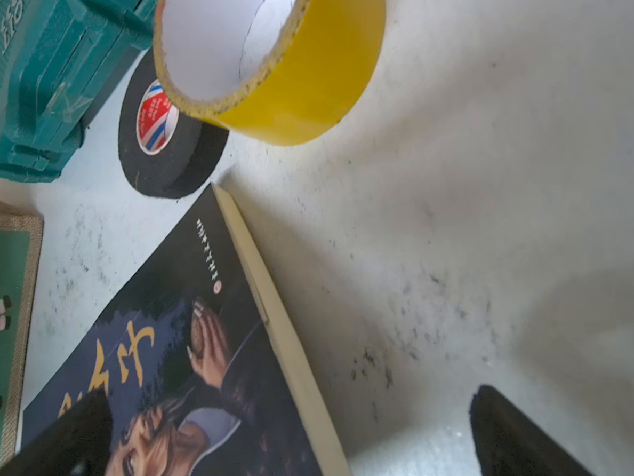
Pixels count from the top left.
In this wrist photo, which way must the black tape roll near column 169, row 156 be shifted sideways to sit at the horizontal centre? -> Right
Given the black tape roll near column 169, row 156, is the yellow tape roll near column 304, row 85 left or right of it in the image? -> Right
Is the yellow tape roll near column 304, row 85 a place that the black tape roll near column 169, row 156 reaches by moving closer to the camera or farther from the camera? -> Closer
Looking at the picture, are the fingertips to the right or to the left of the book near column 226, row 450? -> Right
